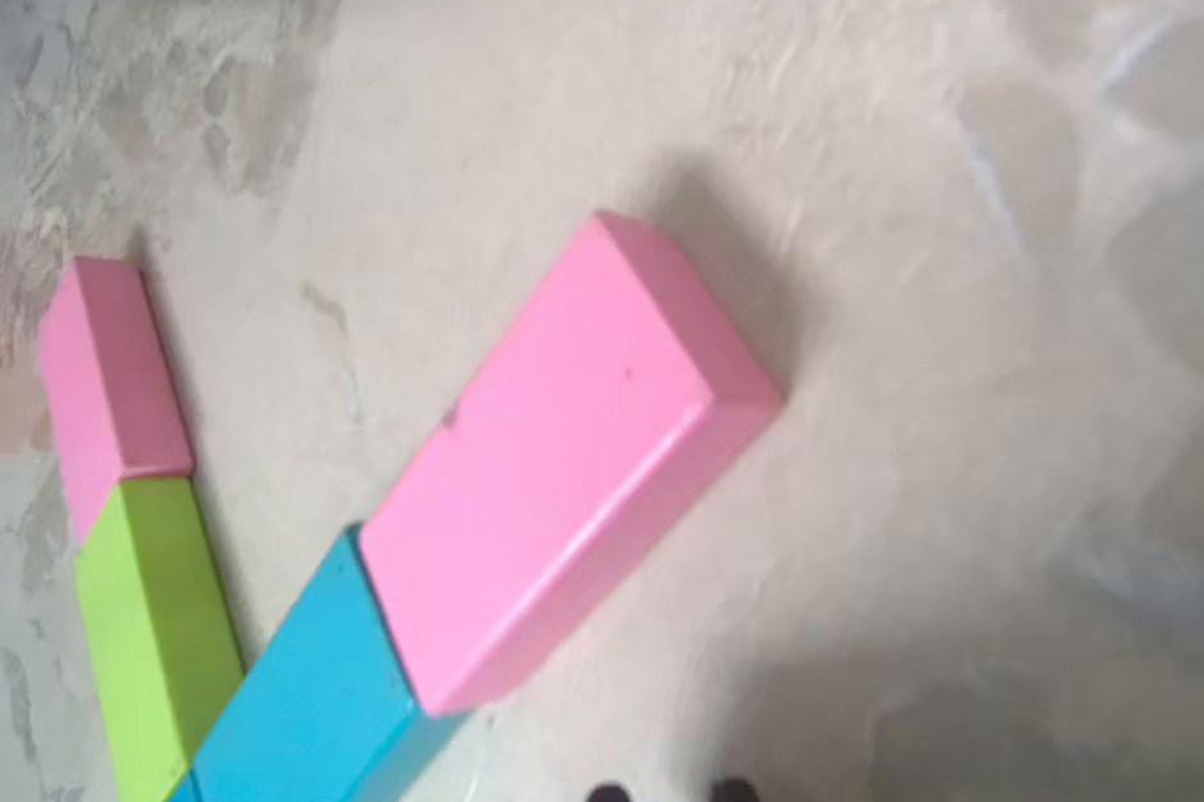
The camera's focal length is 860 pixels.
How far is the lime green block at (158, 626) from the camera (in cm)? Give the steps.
Real size ~ 5.8 cm
Edges: (129, 482), (188, 770)
Size in the image = sqrt((188 - 129)**2 + (770 - 482)**2) = 294 px
Depth = focal length * real size / size in the image = 860 * 5.8 / 294 = 17.0 cm
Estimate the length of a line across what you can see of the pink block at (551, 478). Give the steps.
Real size ~ 3.0 cm
Edges: (462, 396), (639, 559)
Size in the image = sqrt((639 - 462)**2 + (559 - 396)**2) = 241 px
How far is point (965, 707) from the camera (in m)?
0.086
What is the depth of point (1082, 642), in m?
0.080
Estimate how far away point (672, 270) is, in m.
0.103
